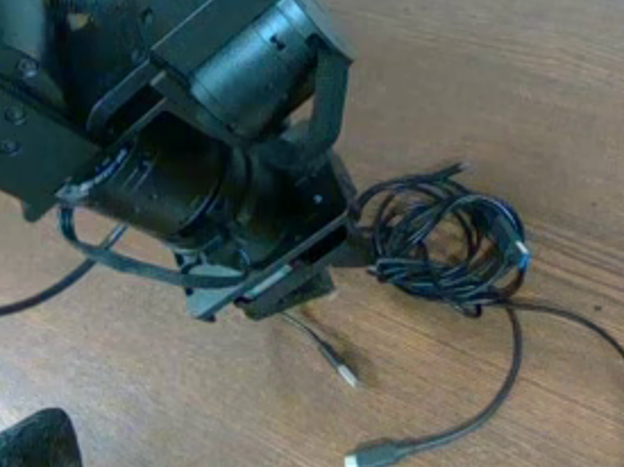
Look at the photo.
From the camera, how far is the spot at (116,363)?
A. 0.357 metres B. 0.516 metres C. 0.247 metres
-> B. 0.516 metres
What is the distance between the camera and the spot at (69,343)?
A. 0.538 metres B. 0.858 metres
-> A. 0.538 metres
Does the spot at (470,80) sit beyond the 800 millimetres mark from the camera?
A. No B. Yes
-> A. No
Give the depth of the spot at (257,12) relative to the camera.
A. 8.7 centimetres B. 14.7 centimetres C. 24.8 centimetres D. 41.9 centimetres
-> C. 24.8 centimetres
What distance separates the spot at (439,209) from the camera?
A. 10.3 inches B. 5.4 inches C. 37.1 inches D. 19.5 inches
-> D. 19.5 inches
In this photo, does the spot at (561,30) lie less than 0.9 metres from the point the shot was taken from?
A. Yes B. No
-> A. Yes
